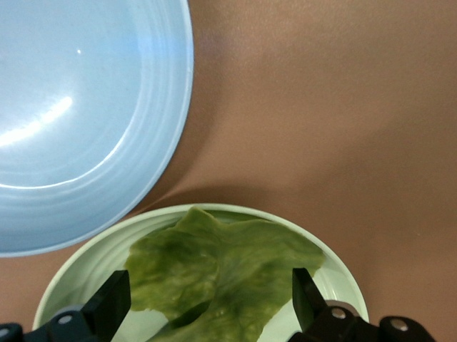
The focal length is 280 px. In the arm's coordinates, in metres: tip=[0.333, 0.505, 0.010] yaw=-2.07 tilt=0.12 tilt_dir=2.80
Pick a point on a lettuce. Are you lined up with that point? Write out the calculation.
Lettuce: at (221, 274)
Where the gripper would land: (212, 268)
Gap right in the picture ≈ 0.006 m
Gap up in the picture ≈ -0.005 m
Picture right, in the arm's axes = (cos(yaw), sin(yaw)) = (cos(-2.07), sin(-2.07)) = (-0.479, -0.878)
Picture up, in the arm's axes = (-sin(yaw), cos(yaw)) = (0.878, -0.479)
Move = gap right × picture right + gap up × picture up = 0.006 × (-0.479, -0.878) + (-0.005) × (0.878, -0.479) = (-0.007, -0.003) m
New position = tip + move = (0.333, 0.505) + (-0.007, -0.003) = (0.326, 0.502) m
Distance to move = √((-0.007)² + (-0.003)²) = 0.008 m
Lined up (within 0.02 m)? 0.008 < 0.02, so yes
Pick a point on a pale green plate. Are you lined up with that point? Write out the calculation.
Pale green plate: at (335, 260)
Where the gripper would land: (212, 268)
Gap right in the picture ≈ 0.069 m
Gap up in the picture ≈ 0.013 m
Picture right, in the arm's axes = (cos(yaw), sin(yaw)) = (cos(-2.07), sin(-2.07)) = (-0.479, -0.878)
Picture up, in the arm's axes = (-sin(yaw), cos(yaw)) = (0.878, -0.479)
Move = gap right × picture right + gap up × picture up = 0.069 × (-0.479, -0.878) + 0.013 × (0.878, -0.479) = (-0.022, -0.067) m
New position = tip + move = (0.333, 0.505) + (-0.022, -0.067) = (0.311, 0.438) m
Distance to move = √((-0.022)² + (-0.067)²) = 0.071 m
Lined up (within 0.02 m)? 0.071 ≥ 0.02, so no
